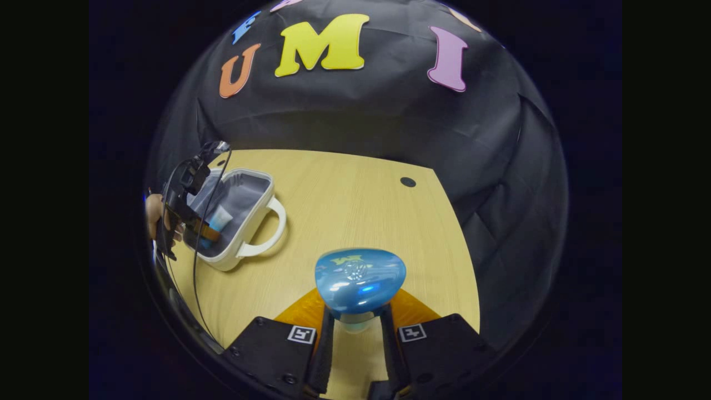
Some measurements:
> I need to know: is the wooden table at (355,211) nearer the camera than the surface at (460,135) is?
yes
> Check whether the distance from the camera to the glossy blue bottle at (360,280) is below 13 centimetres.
yes
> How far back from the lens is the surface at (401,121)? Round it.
around 56 centimetres
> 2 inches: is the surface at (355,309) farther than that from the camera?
yes
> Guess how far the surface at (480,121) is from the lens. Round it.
around 49 centimetres
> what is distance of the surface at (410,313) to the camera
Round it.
around 9 centimetres
